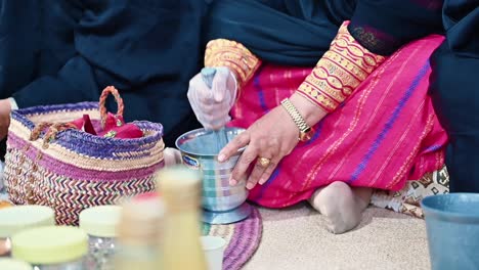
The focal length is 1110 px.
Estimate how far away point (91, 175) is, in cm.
194.3
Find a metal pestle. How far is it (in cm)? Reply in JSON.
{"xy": [221, 131], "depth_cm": 209.4}
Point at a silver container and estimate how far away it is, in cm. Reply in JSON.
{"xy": [215, 176], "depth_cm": 202.6}
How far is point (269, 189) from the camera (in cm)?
211.8
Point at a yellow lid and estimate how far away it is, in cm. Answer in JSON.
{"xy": [50, 244], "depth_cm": 131.7}
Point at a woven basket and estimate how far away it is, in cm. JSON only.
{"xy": [77, 159], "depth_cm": 193.4}
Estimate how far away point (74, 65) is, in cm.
227.0
